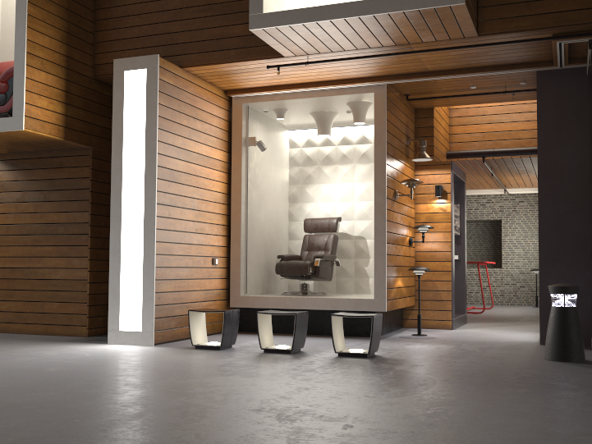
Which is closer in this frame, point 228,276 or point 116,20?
point 116,20

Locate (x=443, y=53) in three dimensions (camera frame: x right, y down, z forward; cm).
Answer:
(154, -175, 762)

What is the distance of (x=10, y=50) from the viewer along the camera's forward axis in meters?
9.11

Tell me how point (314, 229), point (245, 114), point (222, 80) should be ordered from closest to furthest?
point (222, 80) < point (245, 114) < point (314, 229)

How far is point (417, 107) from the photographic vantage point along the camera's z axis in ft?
33.3

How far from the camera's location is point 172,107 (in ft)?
26.2

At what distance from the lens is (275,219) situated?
33.7ft

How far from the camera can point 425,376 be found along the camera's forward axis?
5.56m

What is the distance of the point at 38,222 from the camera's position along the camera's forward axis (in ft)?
28.7

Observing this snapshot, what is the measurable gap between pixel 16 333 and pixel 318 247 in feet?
13.2

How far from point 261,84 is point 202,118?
2.86ft

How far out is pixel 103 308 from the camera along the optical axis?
28.5 ft

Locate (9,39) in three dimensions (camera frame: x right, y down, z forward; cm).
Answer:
(-361, -230, 912)

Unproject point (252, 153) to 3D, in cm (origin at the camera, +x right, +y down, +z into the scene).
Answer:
(-57, -91, 957)

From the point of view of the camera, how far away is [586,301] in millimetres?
7866

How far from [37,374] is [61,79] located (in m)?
3.83

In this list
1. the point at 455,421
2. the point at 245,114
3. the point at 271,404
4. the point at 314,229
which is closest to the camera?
the point at 455,421

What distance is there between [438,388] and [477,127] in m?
7.09

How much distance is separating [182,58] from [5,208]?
9.70 feet

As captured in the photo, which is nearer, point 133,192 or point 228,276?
point 133,192

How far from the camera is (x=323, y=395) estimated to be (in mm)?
4650

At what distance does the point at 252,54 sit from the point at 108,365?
3708mm

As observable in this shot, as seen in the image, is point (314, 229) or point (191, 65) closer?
point (191, 65)
